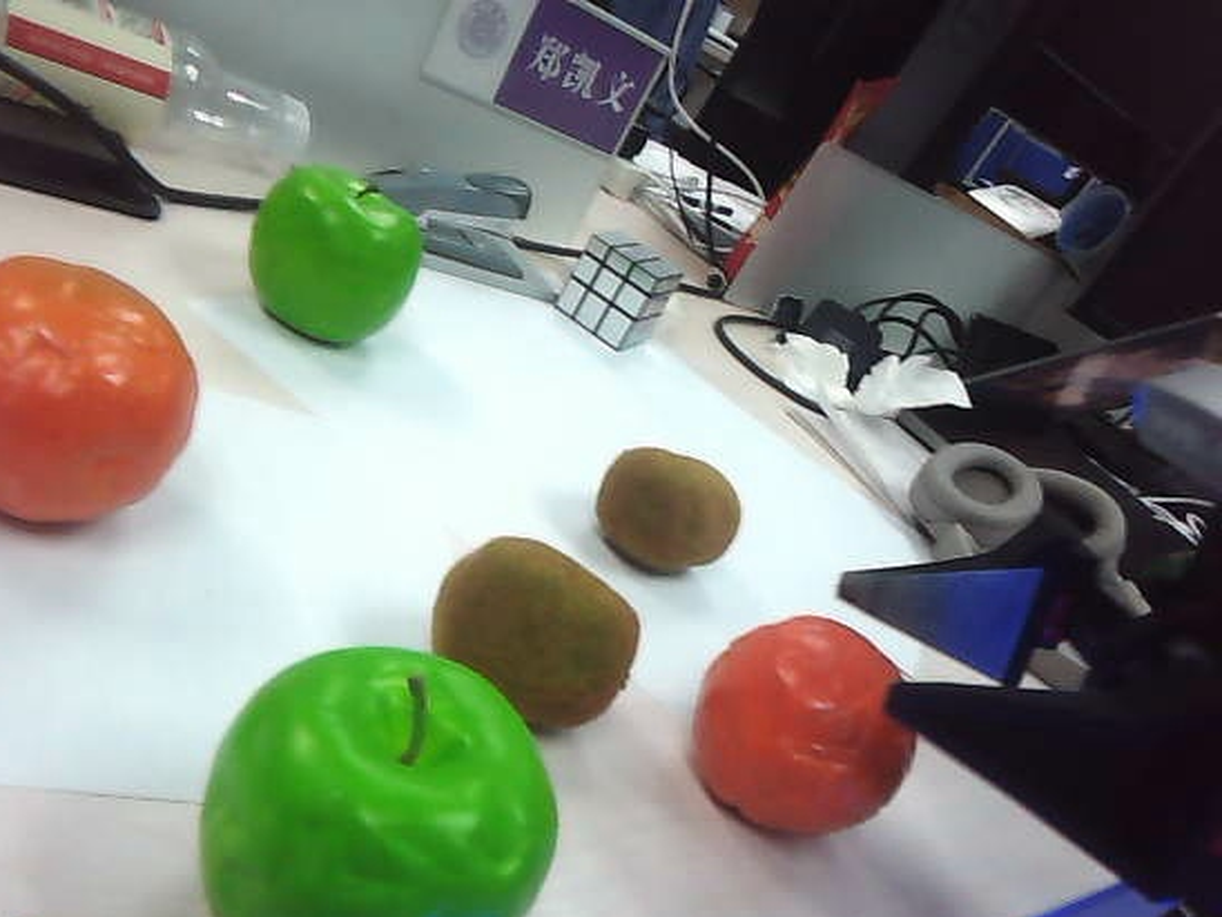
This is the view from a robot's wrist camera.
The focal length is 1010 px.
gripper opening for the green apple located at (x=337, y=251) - 7.6 cm
